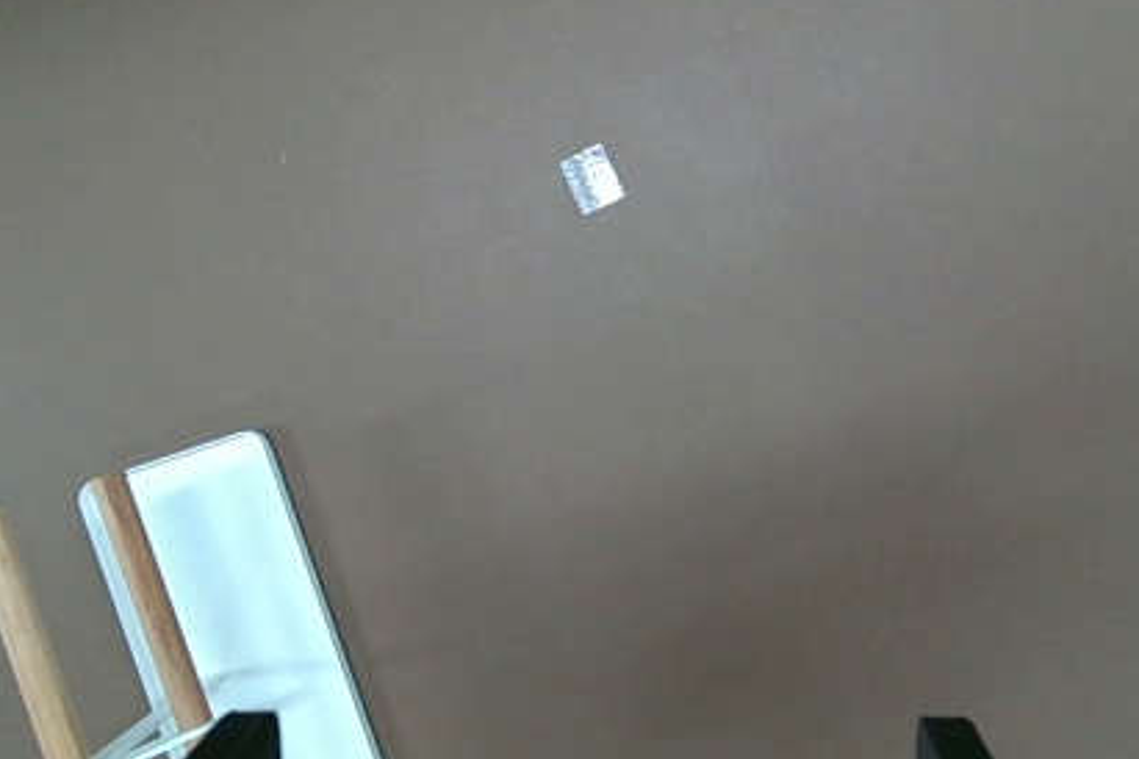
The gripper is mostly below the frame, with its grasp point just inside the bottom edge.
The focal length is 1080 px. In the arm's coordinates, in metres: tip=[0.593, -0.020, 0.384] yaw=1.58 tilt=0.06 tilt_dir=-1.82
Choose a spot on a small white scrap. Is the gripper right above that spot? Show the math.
Small white scrap: at (591, 178)
Where the gripper would land: (698, 394)
Error right in the picture: about -0.053 m
Error up in the picture: about 0.113 m
Picture right, in the arm's axes = (cos(yaw), sin(yaw)) = (cos(1.58), sin(1.58)) = (-0.009, 1.000)
Picture up, in the arm's axes = (-sin(yaw), cos(yaw)) = (-1.000, -0.009)
Move = error right * picture right + error up * picture up = -0.053 * (-0.009, 1.000) + 0.113 * (-1.000, -0.009) = (-0.113, -0.054) m
New position = tip + move = (0.593, -0.020) + (-0.113, -0.054) = (0.480, -0.074) m
Length of the move = sqrt((-0.113)^2 + (-0.054)^2) = 0.125 m
Lined up (within 0.02 m)? 0.125 >= 0.02, so no
